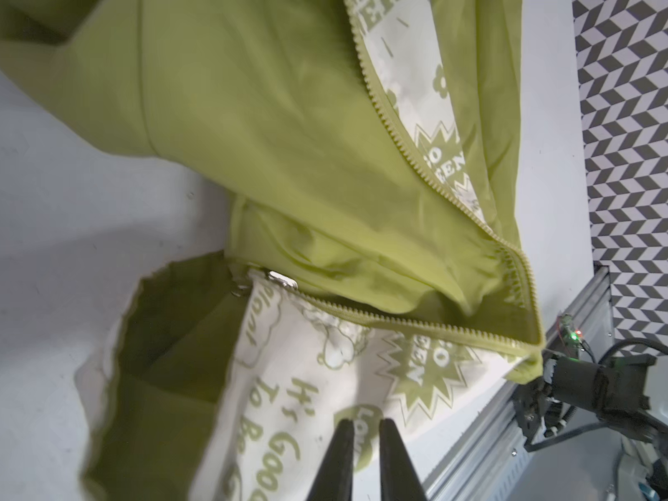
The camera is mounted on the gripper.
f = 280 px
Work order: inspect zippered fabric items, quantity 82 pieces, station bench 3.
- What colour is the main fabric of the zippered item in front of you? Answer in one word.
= Green
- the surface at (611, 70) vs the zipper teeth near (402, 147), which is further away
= surface at (611, 70)
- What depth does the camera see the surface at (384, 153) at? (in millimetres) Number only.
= 161
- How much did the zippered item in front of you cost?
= I can't tell its price from the photo.
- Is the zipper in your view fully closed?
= No, the zipper is open.
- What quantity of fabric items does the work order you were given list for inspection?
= The work order lists 82 pieces.
